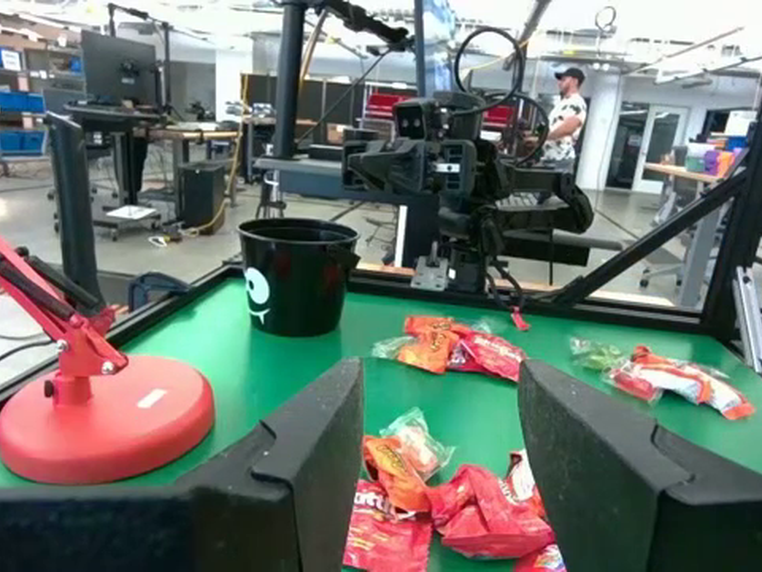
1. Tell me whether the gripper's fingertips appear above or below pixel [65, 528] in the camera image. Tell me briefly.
In the camera image, the gripper's fingertips are above pixel [65, 528].
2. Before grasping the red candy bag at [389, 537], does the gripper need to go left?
Yes.
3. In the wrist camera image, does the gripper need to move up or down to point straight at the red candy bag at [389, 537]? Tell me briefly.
Looks like down.
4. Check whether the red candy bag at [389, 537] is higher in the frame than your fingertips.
No.
